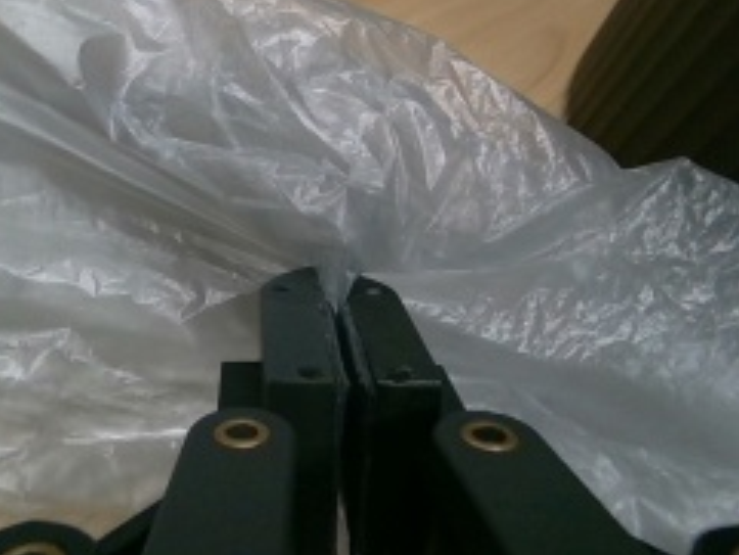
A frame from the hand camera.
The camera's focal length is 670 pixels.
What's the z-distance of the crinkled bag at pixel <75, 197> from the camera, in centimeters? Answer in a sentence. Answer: The crinkled bag at pixel <75, 197> appears at a camera distance of 13.0 centimeters.
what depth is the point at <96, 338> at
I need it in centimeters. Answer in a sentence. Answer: From the viewpoint of this photo, the point at <96, 338> is 11.3 centimeters away.
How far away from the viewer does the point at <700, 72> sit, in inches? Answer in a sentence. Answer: The estimated depth of the point at <700, 72> from the camera is 6.5 inches.
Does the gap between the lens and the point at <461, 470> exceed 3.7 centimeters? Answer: yep
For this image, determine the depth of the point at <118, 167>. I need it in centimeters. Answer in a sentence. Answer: The camera is separated from the point at <118, 167> by 13.2 centimeters.
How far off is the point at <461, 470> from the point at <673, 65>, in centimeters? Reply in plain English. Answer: Straight-line distance, the point at <673, 65> to the point at <461, 470>: 14.2 centimeters.
